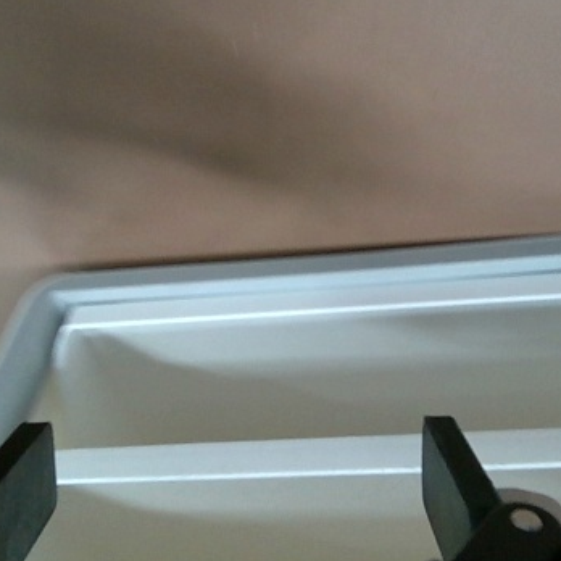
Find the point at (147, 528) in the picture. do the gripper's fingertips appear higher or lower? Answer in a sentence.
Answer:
In the picture, the gripper's fingertips appear higher than the point at (147, 528).
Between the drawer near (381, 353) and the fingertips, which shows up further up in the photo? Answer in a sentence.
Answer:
The drawer near (381, 353) is further up in the photo.
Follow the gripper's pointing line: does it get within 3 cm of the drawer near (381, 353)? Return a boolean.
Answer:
false
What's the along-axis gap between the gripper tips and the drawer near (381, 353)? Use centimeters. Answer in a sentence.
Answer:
Along where the gripper points, the separation between its tips and the drawer near (381, 353) is 8.4 cm.
